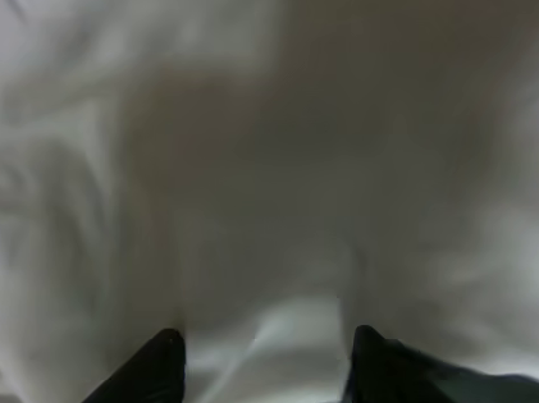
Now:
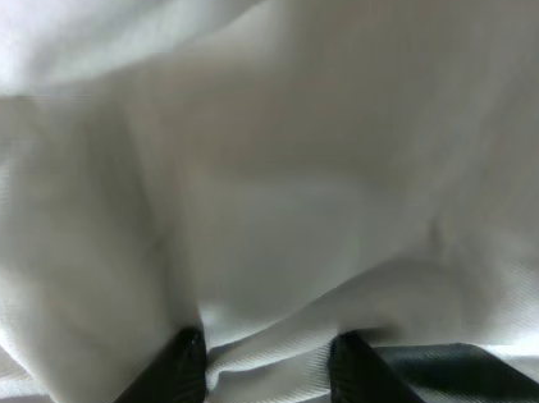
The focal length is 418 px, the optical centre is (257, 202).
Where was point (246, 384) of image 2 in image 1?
out of view
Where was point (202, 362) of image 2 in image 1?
on the gripper
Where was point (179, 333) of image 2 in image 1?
on the gripper
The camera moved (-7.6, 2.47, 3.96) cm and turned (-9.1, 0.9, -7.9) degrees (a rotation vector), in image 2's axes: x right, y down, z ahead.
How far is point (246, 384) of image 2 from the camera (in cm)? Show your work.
Match in image 1: out of view, so can't triangulate
Depth ≈ 9.6 cm
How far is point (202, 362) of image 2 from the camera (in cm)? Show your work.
Match in image 1: it moves with the camera, so can't triangulate
Depth ≈ 9.3 cm
